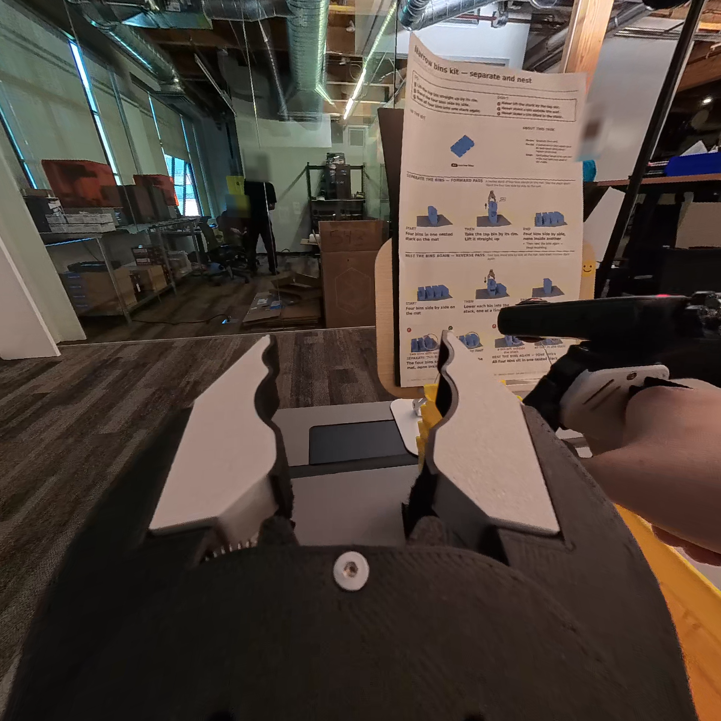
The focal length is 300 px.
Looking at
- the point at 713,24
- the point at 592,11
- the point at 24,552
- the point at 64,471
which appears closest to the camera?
the point at 24,552

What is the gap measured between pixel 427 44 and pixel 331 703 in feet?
14.40

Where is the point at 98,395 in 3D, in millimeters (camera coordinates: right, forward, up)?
(-1688, 1949, -229)

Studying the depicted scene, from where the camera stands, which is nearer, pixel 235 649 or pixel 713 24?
pixel 235 649

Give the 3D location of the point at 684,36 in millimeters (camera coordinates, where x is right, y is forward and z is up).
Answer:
(1384, 1294, 1387)

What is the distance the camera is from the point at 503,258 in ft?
1.44

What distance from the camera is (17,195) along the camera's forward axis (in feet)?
7.29

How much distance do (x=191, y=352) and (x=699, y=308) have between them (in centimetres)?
284.8

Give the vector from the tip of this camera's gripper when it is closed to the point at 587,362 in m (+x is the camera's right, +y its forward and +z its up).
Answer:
(0.134, 0.024, -0.015)

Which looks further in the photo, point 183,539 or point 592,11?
point 592,11

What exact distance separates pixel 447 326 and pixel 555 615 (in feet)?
1.37

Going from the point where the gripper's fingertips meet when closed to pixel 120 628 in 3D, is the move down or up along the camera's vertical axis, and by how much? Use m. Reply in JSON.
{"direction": "down", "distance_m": 0.054}

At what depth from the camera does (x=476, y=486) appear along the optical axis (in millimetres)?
67

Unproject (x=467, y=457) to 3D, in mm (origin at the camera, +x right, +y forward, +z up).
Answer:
(26, 74, -24)

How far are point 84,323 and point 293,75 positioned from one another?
4.57 meters

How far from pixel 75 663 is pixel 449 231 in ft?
1.54

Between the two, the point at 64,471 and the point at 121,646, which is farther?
the point at 64,471

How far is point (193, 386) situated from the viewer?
2039mm

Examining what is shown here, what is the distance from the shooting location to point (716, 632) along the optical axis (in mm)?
178

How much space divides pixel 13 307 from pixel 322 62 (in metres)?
4.72

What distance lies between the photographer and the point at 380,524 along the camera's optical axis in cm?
40.2

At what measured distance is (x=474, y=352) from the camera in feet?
1.48

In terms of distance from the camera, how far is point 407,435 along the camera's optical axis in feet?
1.82

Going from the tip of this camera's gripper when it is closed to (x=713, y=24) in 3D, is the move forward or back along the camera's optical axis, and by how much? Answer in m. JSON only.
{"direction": "forward", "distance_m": 3.378}

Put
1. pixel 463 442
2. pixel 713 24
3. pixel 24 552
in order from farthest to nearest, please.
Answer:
pixel 713 24 → pixel 24 552 → pixel 463 442

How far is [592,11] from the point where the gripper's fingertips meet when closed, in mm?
3424

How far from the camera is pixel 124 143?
4331 millimetres
